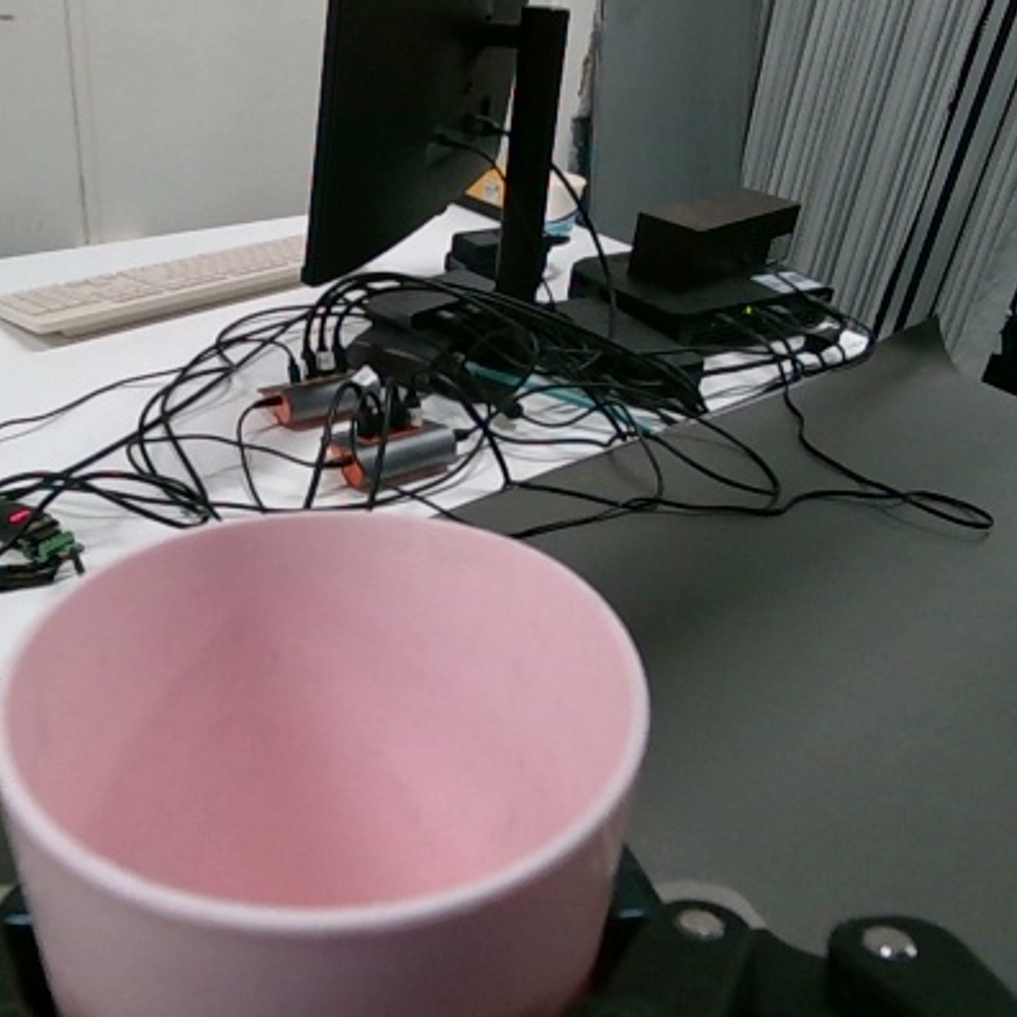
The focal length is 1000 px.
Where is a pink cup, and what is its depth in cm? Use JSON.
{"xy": [314, 758], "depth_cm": 15.2}
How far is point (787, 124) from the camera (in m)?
2.312
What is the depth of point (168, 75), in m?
2.255
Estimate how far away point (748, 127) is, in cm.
240.8
